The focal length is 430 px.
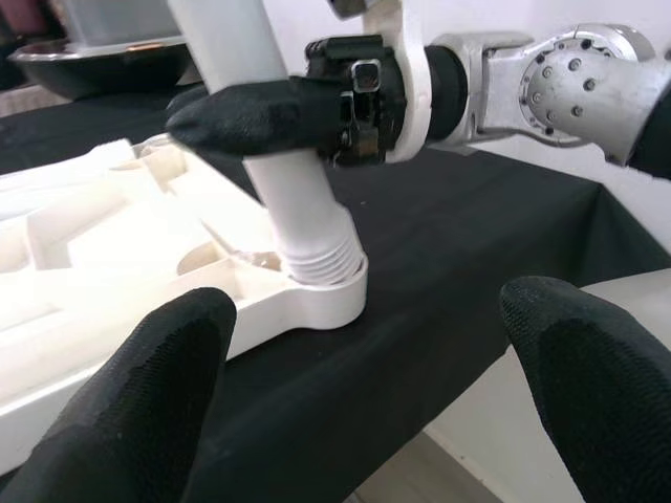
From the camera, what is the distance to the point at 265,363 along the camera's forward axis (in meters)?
0.276

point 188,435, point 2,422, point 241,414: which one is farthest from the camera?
point 241,414

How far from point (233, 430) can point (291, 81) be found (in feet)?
0.617

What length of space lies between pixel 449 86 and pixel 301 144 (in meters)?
0.087

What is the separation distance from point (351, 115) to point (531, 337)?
143 millimetres

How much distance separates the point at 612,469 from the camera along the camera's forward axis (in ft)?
0.218

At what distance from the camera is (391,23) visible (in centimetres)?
19.7

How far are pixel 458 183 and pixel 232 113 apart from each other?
1.287 ft

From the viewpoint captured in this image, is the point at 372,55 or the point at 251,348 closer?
the point at 372,55

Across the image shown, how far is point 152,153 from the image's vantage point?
0.426m

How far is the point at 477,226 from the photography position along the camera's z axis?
0.429 meters

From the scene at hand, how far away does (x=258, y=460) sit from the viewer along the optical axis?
0.799 feet

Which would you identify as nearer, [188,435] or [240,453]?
[188,435]

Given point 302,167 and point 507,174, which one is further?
point 507,174

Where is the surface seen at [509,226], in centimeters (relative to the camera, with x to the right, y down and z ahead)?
(17.4, -3.2, 42.9)

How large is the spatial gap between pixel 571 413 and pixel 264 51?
0.182 metres

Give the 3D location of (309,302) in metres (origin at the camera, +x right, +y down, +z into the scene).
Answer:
(-0.019, 0.030, 0.286)

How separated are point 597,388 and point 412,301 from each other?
10.39 inches

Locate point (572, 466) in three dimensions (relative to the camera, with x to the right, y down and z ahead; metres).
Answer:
(0.042, 0.037, 0.076)

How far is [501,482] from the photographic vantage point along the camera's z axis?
32.01 inches

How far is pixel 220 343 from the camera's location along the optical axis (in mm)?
90

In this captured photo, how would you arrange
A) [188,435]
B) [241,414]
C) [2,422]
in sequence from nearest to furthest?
[188,435] < [2,422] < [241,414]

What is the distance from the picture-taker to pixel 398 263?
375mm
